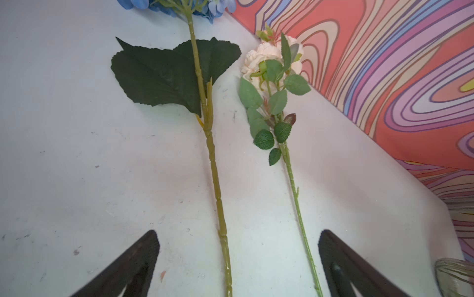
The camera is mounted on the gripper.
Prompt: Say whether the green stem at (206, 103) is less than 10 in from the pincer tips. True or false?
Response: true

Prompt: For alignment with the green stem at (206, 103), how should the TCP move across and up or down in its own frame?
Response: left: 1.6 in / up: 1.4 in

